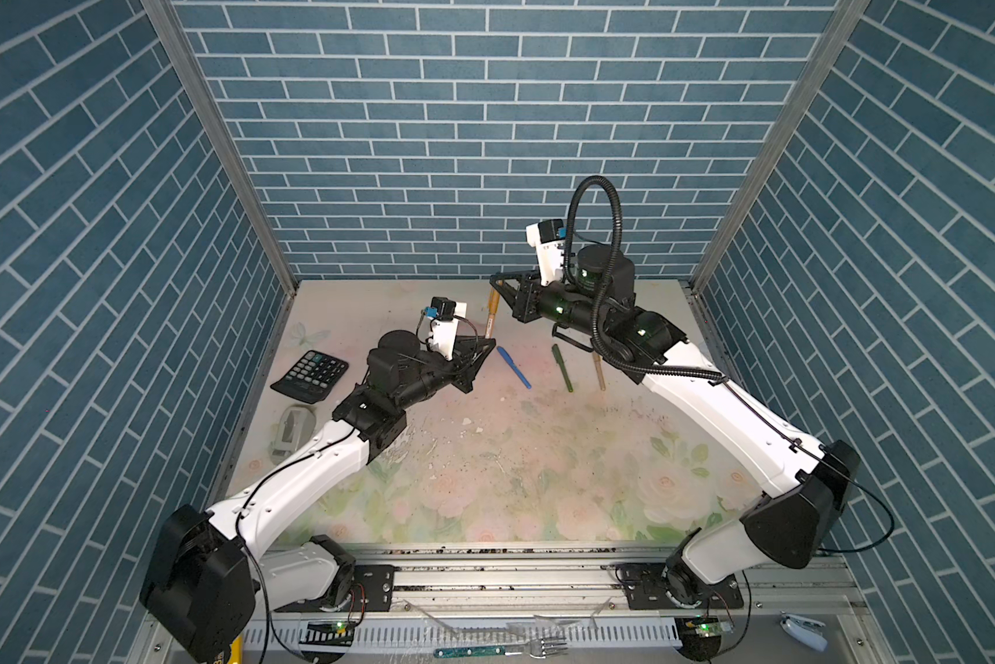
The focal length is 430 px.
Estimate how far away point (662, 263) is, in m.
1.230
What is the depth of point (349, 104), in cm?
88.4
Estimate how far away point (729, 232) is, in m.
1.125
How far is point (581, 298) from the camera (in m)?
0.556
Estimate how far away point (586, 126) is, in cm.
92.6
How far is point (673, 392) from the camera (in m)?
0.509
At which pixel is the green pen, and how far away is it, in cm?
(567, 377), 103.5 cm
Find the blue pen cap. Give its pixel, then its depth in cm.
(504, 354), 107.8 cm
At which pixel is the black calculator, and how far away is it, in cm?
(312, 379), 100.6 cm
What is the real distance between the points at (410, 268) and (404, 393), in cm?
67.2
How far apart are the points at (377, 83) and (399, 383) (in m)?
0.627
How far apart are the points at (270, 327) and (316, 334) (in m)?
0.160
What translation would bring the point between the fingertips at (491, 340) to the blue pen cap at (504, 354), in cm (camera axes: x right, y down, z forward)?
4.1, 4.9, 34.5
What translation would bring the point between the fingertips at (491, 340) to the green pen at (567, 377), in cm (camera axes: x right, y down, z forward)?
19.2, 10.2, 30.1
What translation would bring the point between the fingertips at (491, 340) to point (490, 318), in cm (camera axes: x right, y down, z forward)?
-0.4, -3.8, -2.4
